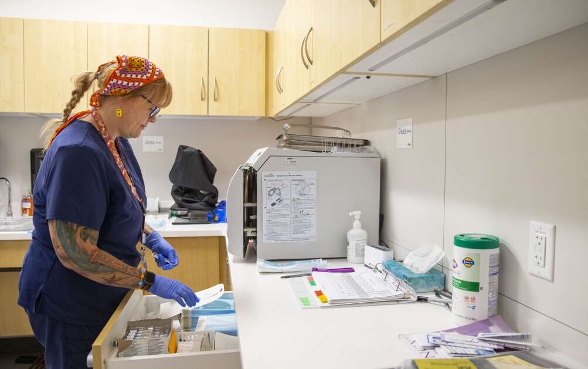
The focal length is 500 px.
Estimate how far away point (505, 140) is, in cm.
116.5
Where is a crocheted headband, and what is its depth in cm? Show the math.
Location: (126, 76)
Opposite edges: (89, 97), (155, 64)
Size in the image = √((155 - 89)² + (97 - 64)²) = 74 px
Physical size ≈ 19.1 cm
Depth = focal length · physical size / size in the image = 500 · 19.1 / 74 = 129.1 cm
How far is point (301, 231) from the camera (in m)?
1.658
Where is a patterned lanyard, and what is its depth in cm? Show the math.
Location: (123, 172)
Opposite edges: (92, 107), (146, 269)
Size in the image = √((146 - 92)² + (269 - 107)²) = 171 px
Physical size ≈ 45.9 cm
Depth = focal length · physical size / size in the image = 500 · 45.9 / 171 = 134.2 cm
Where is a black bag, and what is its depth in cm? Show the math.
Location: (193, 180)
Opposite edges: (184, 145), (201, 209)
Size in the image = √((201 - 184)² + (209 - 145)²) = 66 px
Physical size ≈ 33.1 cm
Depth = focal length · physical size / size in the image = 500 · 33.1 / 66 = 250.8 cm
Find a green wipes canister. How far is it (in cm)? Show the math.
Location: (475, 278)
Opposite edges: (472, 321), (477, 234)
Size in the image = √((477 - 472)² + (321 - 234)²) = 87 px
Physical size ≈ 19.6 cm
Depth = focal length · physical size / size in the image = 500 · 19.6 / 87 = 112.6 cm
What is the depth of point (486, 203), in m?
1.226
